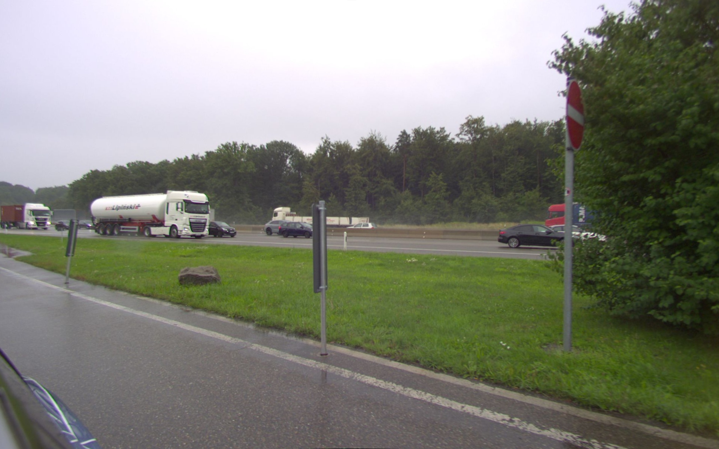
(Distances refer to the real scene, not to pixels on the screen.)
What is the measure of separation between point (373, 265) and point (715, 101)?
11.2 meters

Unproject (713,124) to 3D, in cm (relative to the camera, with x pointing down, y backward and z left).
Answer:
(-94, -366, -352)

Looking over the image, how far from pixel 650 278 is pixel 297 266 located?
11773 millimetres

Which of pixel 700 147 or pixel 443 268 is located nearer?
pixel 700 147

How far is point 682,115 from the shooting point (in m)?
3.98

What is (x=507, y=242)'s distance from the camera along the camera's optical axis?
22402mm

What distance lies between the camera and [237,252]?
783 inches

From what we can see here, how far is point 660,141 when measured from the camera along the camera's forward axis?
4089 mm

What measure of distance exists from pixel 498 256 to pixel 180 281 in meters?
11.3

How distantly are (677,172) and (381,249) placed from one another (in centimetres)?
1696

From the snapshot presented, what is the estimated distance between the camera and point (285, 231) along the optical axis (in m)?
35.8

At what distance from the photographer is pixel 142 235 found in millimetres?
32871

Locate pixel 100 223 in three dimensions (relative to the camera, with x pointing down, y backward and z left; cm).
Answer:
(5, -3693, 2504)

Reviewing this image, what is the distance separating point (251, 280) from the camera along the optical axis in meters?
9.82

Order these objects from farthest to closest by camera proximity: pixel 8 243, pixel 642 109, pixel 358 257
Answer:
pixel 8 243 > pixel 358 257 > pixel 642 109

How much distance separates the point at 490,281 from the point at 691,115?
6796 millimetres

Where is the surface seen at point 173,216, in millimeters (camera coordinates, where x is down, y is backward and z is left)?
(-540, -30764, 14847)

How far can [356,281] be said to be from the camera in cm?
948

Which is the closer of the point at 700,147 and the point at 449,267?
the point at 700,147

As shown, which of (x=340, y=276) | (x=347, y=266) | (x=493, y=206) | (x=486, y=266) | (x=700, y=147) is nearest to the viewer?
(x=700, y=147)

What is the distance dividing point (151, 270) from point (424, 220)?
6931cm

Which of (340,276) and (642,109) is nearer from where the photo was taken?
(642,109)

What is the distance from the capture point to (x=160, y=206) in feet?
104
